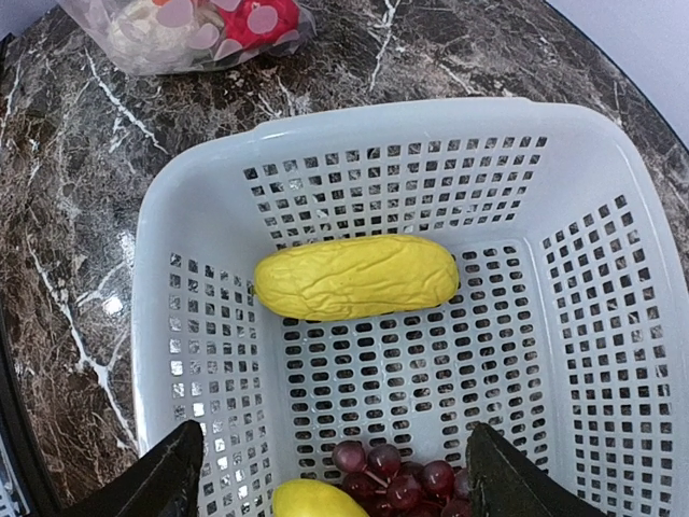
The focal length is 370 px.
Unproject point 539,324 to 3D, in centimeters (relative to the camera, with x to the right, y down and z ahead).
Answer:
(14.2, 4.5, 22.6)

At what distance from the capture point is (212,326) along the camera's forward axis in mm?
183

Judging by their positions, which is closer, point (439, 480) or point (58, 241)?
point (439, 480)

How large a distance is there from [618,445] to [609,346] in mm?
62

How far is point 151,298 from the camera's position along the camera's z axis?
0.149 m

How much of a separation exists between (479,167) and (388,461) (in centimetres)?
17.5

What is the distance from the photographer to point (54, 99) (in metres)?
0.344

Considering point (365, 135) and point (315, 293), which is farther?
point (315, 293)

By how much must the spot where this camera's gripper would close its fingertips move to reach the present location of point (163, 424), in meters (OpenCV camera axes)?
(-0.074, 0.019, 0.042)

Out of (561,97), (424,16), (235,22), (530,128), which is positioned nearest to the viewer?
(530,128)

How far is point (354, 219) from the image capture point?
0.212 m

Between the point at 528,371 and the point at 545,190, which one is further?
the point at 528,371

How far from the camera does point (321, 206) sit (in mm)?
200

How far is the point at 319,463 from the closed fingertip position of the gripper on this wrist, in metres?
0.144

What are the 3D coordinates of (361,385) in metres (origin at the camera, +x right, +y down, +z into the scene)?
(0.017, 0.080, 0.226)

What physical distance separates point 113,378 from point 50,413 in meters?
0.088

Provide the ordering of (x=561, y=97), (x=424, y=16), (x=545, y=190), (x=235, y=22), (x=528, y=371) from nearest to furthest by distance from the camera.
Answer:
(x=545, y=190) → (x=528, y=371) → (x=235, y=22) → (x=561, y=97) → (x=424, y=16)

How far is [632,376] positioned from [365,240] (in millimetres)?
176

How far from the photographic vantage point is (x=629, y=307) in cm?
16.0

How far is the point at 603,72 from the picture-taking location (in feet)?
0.942

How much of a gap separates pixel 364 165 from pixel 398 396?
5.77 inches

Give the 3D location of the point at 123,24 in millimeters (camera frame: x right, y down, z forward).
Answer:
(-186, -207, 242)

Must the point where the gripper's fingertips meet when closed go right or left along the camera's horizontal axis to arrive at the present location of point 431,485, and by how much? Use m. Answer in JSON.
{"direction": "right", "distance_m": 0.053}

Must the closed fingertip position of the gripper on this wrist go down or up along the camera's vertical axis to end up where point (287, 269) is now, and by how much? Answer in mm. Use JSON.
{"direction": "up", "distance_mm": 46}

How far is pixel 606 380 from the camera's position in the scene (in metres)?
0.174

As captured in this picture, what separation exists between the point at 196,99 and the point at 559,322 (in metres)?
0.355

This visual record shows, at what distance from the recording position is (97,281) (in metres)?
0.268
